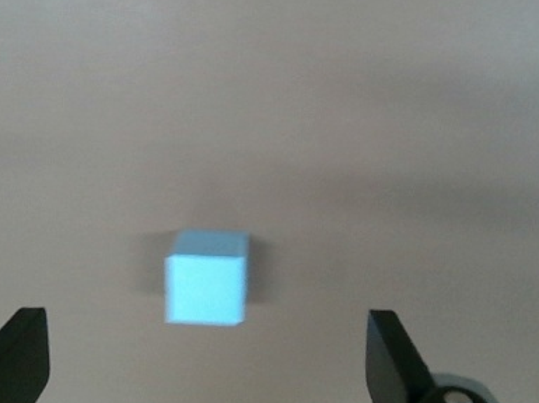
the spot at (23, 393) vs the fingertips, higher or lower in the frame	lower
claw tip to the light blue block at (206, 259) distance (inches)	11.1
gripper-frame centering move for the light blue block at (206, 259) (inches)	left: 0.7, down: 2.5
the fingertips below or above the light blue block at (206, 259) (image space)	below
